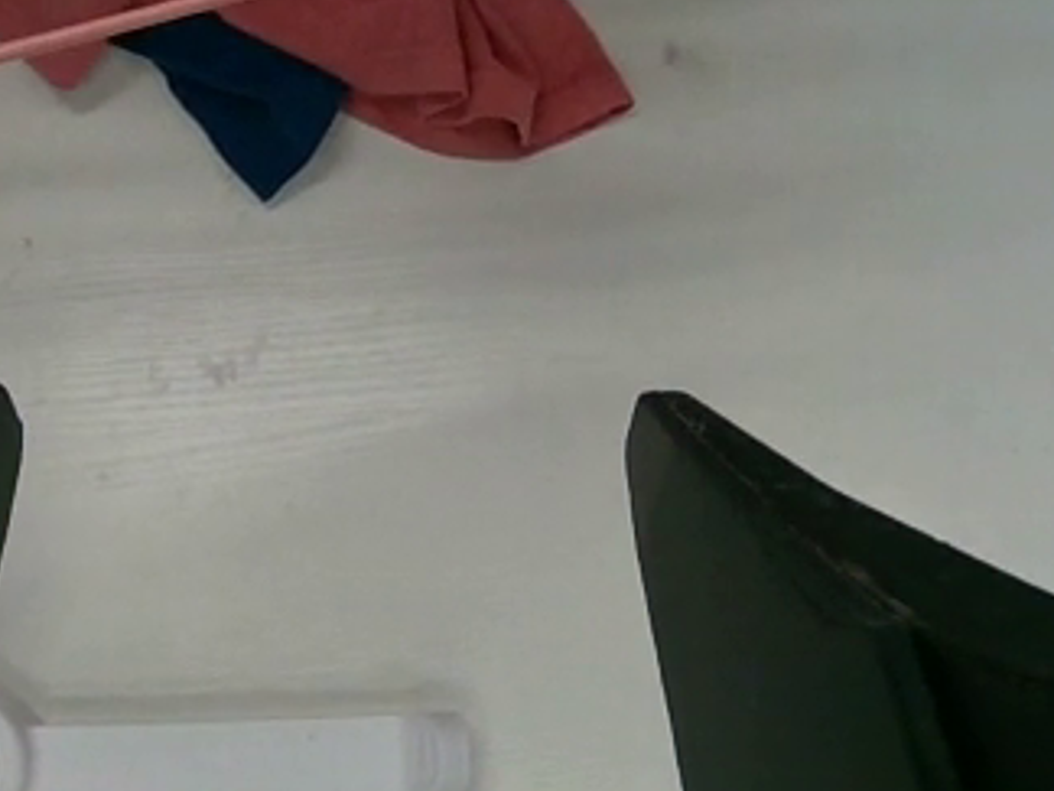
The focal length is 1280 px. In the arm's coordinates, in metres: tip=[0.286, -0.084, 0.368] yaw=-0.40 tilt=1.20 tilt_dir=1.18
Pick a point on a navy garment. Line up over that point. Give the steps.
Navy garment: pixel (268, 109)
Spot straight below the gripper: (381, 603)
Gap right in the picture ≈ -0.046 m
Gap up in the picture ≈ 0.196 m
Picture right, in the arm's axes = (cos(yaw), sin(yaw)) = (cos(-0.40), sin(-0.40)) = (0.921, -0.389)
Picture up, in the arm's axes = (-sin(yaw), cos(yaw)) = (0.389, 0.921)
Move = gap right · picture right + gap up · picture up = -0.046 · (0.921, -0.389) + 0.196 · (0.389, 0.921) = (0.034, 0.198) m
Goal = tip + move = (0.286, -0.084) + (0.034, 0.198) = (0.320, 0.114) m
Distance to move = √(0.034² + 0.198²) = 0.201 m
Already lined up (within 0.02 m)? 0.201 ≥ 0.02, so no
